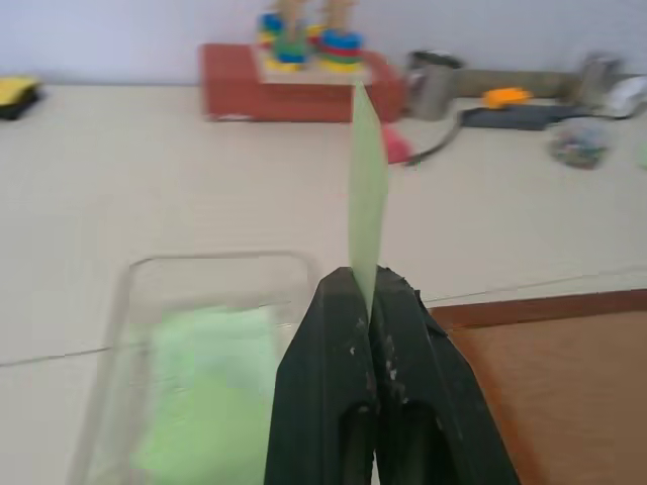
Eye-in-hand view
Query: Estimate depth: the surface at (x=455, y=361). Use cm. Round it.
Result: 6 cm.
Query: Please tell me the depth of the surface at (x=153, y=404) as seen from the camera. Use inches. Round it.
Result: 8 in.
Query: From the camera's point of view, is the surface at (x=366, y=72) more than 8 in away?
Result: Yes.
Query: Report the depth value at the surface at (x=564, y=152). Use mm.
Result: 532 mm.
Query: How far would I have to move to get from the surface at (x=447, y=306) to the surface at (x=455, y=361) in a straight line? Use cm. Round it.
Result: 23 cm.
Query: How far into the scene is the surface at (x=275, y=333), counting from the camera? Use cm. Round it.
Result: 25 cm.
